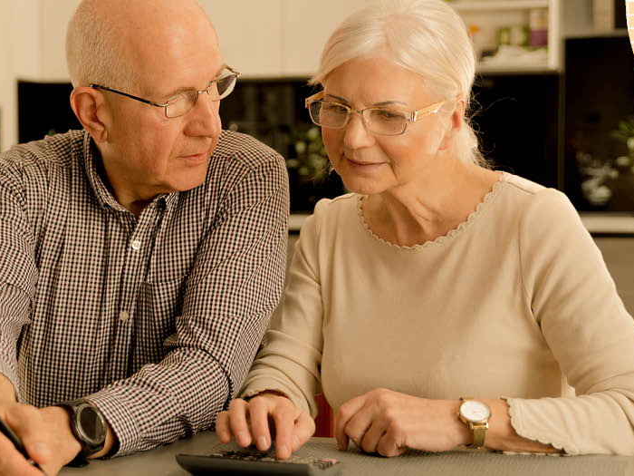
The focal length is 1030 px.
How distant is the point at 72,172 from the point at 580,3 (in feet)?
11.2

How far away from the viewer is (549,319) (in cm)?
148

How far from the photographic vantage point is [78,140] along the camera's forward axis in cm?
169

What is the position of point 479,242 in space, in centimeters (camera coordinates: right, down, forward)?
(25, 1, 157)

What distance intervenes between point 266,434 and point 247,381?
0.98 ft

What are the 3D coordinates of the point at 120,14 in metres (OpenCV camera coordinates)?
(-0.29, -0.33, 1.52)

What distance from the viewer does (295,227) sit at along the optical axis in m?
4.21

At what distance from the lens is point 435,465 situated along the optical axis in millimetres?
1191

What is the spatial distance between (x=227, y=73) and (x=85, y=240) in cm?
34

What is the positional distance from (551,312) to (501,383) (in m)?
0.14

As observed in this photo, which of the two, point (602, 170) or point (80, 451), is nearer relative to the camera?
point (80, 451)

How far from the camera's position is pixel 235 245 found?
1510mm

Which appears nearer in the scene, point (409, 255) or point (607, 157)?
point (409, 255)

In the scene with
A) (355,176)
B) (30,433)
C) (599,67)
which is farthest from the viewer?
(599,67)

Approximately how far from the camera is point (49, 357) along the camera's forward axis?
61.5 inches

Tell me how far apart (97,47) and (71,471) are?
0.69m

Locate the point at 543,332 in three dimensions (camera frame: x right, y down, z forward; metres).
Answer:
(0.33, 0.14, 1.51)

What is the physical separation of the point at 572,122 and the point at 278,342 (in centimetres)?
324

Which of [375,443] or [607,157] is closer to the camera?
[375,443]

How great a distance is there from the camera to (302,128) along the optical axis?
4.66m

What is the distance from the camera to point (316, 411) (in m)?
1.64

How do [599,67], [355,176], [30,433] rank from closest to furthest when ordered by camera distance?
[30,433]
[355,176]
[599,67]

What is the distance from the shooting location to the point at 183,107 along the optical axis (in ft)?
5.00
